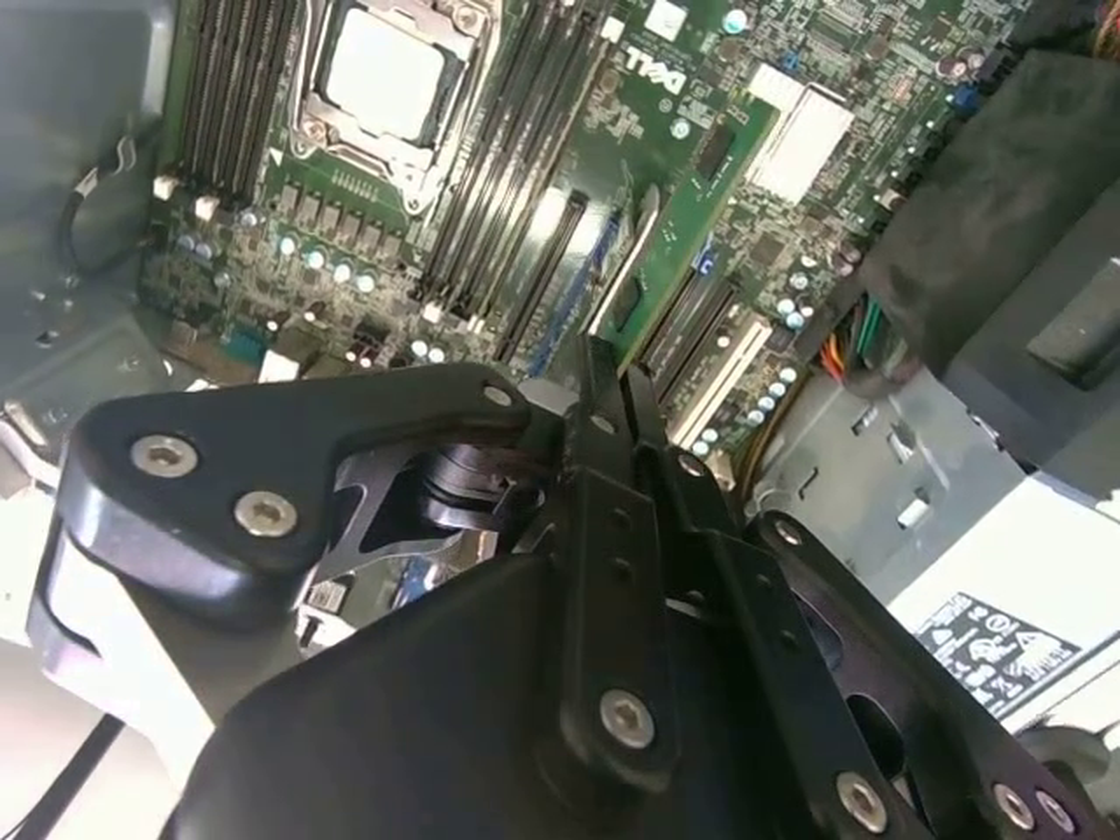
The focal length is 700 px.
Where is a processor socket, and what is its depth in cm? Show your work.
Pixel: (391, 74)
Edges: (296, 81), (470, 111)
Span in pixels = sqrt((470 - 296)^2 + (111 - 81)^2) = 177 px
Real span: about 7.6 cm
Depth = focal length * real span / span in pixels = 700 * 7.6 / 177 = 30.1 cm
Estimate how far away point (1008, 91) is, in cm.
24.6
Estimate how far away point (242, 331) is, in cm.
36.5
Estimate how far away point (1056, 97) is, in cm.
22.2
